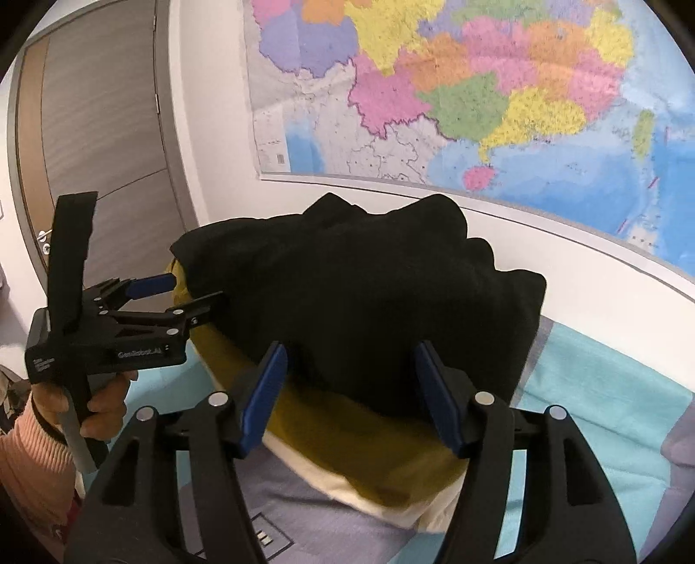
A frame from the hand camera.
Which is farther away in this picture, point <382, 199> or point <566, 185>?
Point <382, 199> sits farther back.
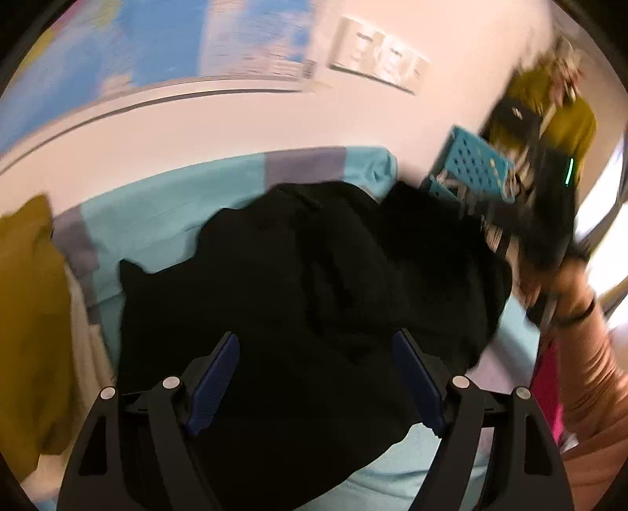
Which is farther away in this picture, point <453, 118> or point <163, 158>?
Point <453, 118> sits farther back.
